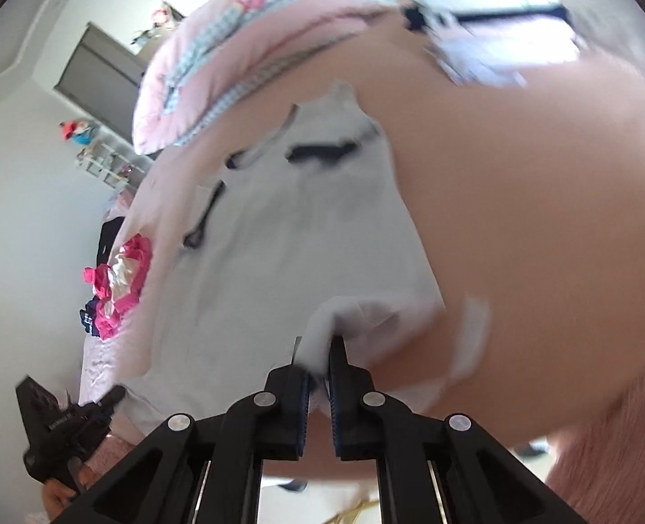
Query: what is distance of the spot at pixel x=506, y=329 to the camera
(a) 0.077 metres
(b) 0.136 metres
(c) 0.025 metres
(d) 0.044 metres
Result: (b)
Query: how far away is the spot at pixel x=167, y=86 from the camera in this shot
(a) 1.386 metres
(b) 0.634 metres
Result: (b)
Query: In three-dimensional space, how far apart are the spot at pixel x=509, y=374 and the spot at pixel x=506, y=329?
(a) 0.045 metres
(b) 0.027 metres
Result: (b)
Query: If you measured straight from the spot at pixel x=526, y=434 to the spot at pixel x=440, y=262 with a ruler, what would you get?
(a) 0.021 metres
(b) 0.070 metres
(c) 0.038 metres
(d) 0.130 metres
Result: (d)
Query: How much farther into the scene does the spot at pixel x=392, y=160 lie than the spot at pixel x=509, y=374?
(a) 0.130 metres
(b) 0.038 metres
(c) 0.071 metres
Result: (a)
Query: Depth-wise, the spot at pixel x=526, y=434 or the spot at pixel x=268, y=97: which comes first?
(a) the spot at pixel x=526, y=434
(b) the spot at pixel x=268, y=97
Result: (a)
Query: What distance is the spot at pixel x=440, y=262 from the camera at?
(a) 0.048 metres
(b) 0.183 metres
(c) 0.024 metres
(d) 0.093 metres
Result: (b)
